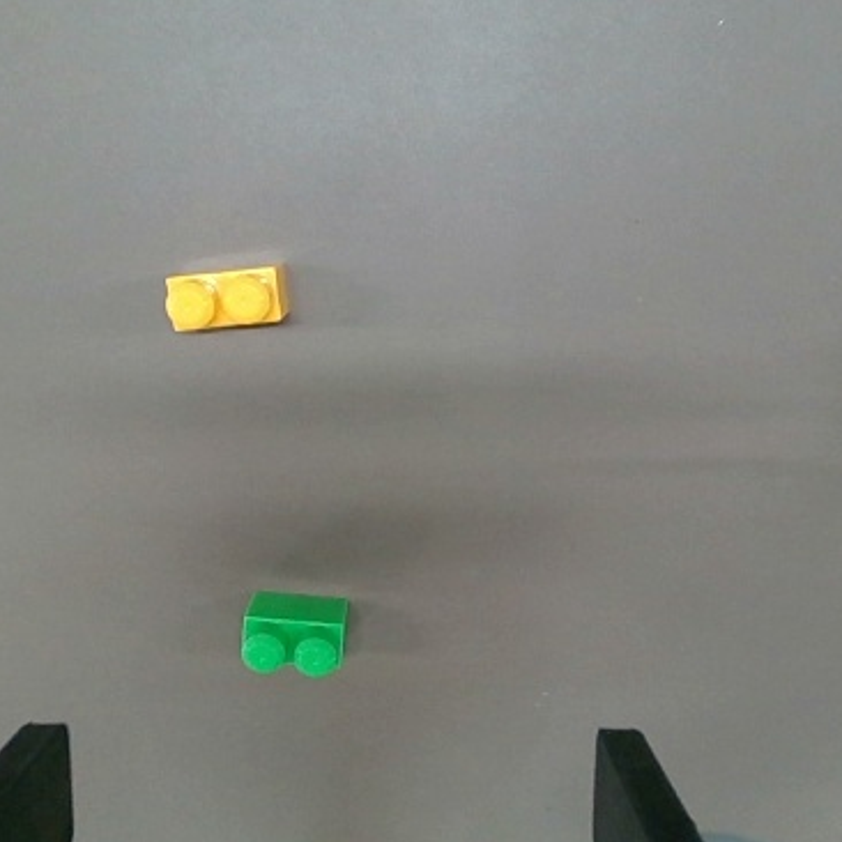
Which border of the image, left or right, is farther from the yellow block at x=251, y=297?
right
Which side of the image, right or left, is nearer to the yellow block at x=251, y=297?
left
